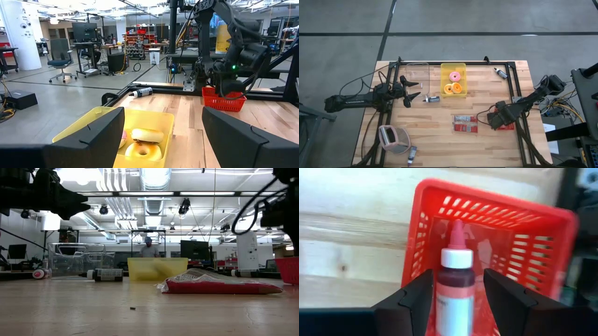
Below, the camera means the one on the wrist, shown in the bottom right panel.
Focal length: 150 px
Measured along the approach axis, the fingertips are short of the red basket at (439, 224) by 5.0 centimetres.
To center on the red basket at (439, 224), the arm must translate left.
